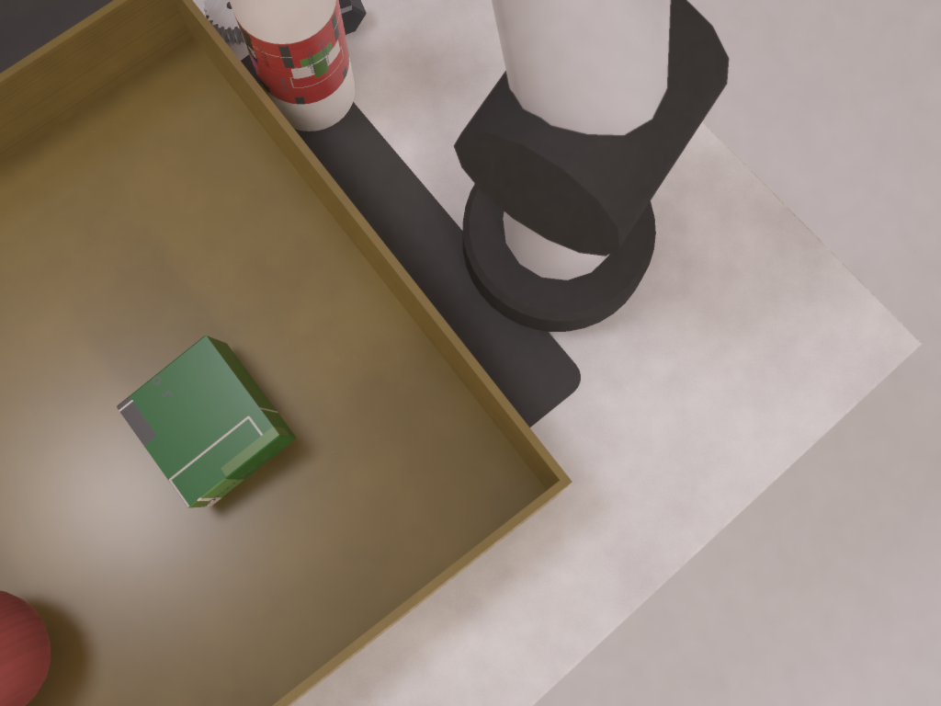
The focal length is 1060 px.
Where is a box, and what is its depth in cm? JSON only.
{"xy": [206, 422], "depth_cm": 62.4}
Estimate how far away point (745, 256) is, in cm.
69.9
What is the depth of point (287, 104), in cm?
67.7
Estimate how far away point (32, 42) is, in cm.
113.1
